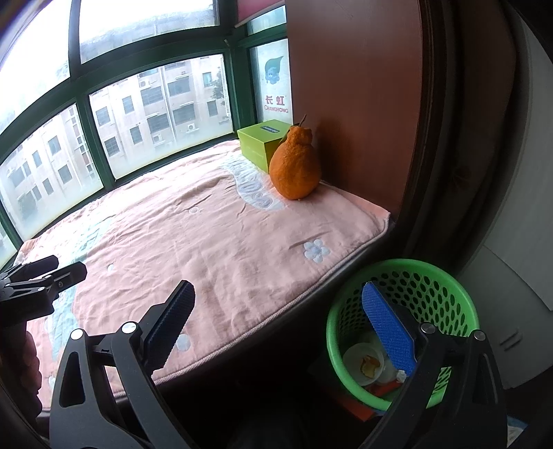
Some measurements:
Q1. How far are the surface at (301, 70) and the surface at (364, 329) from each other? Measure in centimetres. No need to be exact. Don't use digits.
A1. Sixty-two centimetres.

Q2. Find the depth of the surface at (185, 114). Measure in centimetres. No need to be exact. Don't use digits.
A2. Seventy-two centimetres.

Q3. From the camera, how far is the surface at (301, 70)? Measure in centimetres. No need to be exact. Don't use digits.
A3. Thirty-six centimetres.

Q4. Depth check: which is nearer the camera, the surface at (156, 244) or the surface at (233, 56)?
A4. The surface at (156, 244).

